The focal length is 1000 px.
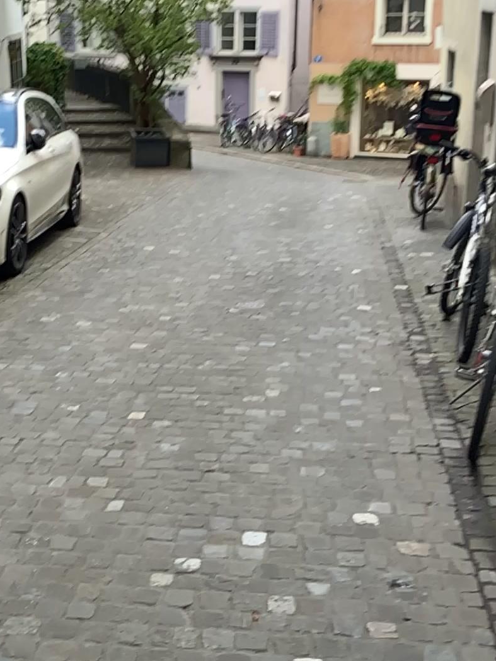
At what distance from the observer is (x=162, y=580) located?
3141 mm

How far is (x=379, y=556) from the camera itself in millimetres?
3334

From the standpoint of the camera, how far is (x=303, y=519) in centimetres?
360

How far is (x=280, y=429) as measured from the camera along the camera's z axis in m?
4.48

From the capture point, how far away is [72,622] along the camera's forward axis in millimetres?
2878
